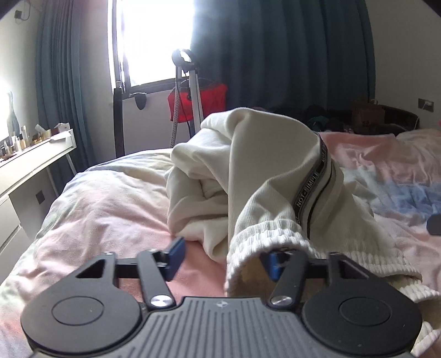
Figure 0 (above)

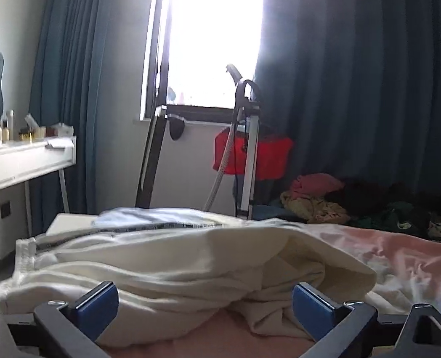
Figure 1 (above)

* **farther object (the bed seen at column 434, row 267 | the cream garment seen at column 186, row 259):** bed
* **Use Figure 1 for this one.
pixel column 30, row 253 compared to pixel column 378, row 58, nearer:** pixel column 30, row 253
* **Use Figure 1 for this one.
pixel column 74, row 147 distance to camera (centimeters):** 172.6
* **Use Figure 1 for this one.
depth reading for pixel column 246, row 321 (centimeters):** 41.5
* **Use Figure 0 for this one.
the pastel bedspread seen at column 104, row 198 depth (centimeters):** 30.4
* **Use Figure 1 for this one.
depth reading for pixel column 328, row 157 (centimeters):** 176.5
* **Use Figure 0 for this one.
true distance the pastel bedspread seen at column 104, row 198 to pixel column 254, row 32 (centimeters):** 157.0
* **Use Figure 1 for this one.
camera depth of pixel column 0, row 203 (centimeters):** 155.5
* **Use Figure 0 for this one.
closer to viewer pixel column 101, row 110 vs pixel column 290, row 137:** pixel column 290, row 137
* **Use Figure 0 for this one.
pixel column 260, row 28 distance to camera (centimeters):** 117.5
